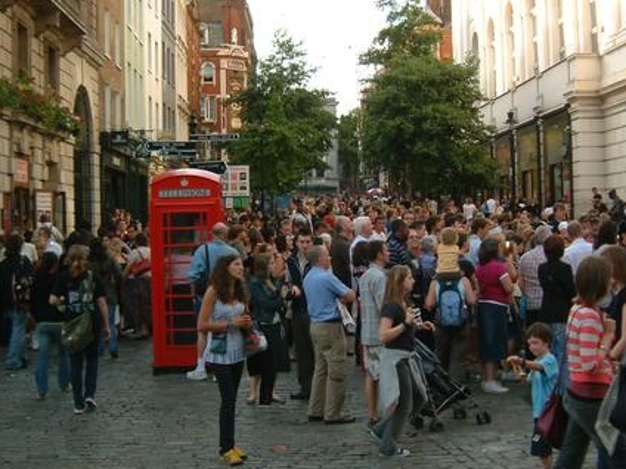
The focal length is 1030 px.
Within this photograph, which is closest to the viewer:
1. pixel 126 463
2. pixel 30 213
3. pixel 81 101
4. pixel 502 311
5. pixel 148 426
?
pixel 126 463

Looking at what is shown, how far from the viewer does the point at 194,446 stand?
368 inches

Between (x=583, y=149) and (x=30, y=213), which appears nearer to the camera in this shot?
(x=30, y=213)

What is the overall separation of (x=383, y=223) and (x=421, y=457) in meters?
12.3

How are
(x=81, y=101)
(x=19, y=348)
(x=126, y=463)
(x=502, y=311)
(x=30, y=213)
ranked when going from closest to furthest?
1. (x=126, y=463)
2. (x=502, y=311)
3. (x=19, y=348)
4. (x=30, y=213)
5. (x=81, y=101)

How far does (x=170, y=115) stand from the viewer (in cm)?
5866

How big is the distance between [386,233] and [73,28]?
13996 millimetres

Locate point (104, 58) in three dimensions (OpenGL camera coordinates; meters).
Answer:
(-7.34, 6.21, -36.31)

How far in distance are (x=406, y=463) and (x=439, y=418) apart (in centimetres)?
199

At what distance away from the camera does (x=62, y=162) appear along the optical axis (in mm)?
29297

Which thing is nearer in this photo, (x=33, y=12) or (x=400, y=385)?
(x=400, y=385)

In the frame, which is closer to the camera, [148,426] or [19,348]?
[148,426]

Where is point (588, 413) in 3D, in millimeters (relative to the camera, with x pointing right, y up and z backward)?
(1699, -1107, -6314)

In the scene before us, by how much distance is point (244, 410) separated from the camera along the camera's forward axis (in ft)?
36.8

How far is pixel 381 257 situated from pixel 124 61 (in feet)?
109

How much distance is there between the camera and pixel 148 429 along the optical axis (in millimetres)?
10166

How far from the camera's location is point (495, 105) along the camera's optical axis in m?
46.0

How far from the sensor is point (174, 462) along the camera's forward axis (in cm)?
870

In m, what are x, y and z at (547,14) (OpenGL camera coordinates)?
(8.66, 8.17, -37.60)

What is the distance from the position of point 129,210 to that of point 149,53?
9.98 meters

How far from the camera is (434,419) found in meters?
9.84

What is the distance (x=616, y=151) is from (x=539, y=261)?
68.3 feet

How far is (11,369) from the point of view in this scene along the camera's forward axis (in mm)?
14393
